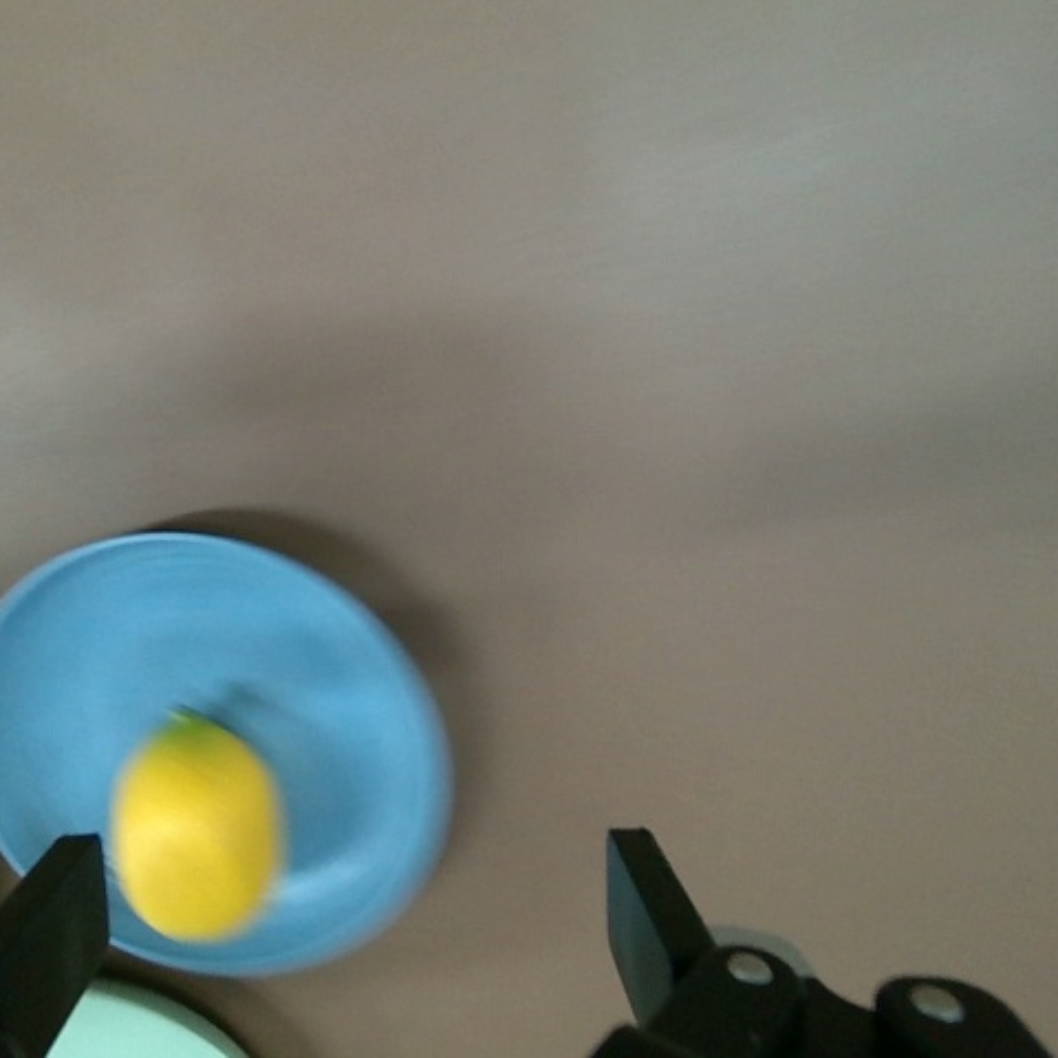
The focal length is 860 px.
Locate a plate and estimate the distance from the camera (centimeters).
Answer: column 347, row 664, 33.4 cm
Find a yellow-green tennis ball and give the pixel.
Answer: No yellow-green tennis ball visible
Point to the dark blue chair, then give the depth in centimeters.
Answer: No dark blue chair in this image
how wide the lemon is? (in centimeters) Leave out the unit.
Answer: 7.1
